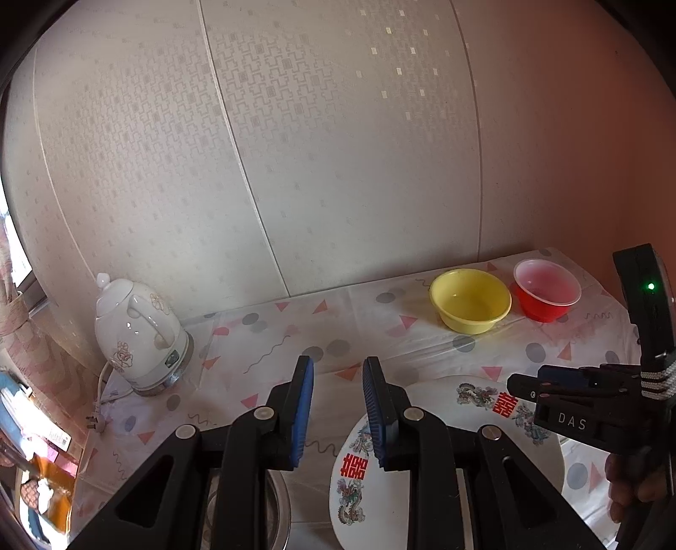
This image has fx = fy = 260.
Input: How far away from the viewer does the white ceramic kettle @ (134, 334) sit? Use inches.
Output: 11 in.
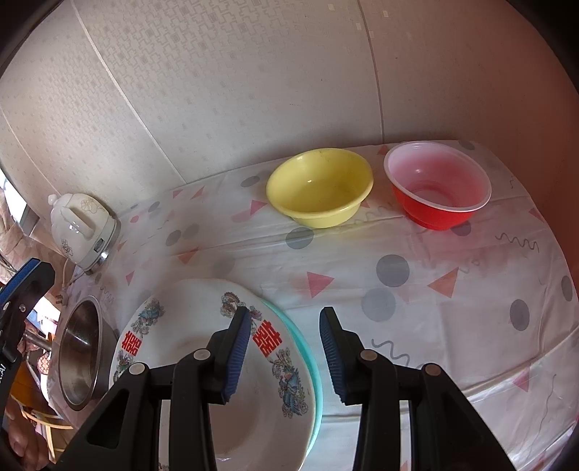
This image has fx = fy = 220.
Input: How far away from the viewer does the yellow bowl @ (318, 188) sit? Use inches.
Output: 11 in.
